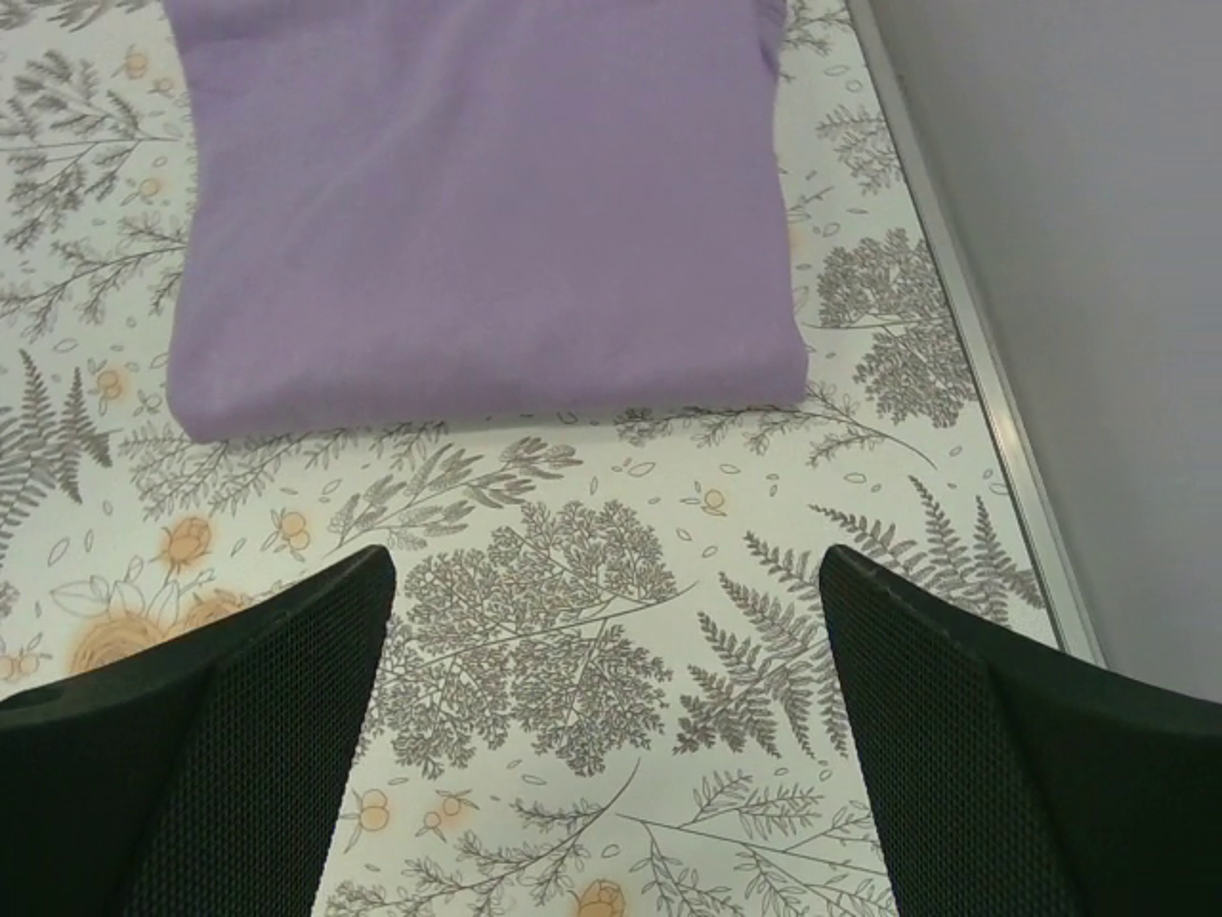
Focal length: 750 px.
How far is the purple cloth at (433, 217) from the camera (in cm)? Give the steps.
Physical size ≈ 24.9 cm
Endpoints: (194, 219), (782, 216)
Apparent size = sqrt((782 - 194)^2 + (219 - 216)^2) = 588 px
Distance from the camera = focal length * physical size / apparent size = 750 * 24.9 / 588 = 31.8 cm
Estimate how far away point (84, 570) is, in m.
0.308
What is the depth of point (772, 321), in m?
0.290
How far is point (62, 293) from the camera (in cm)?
33.5
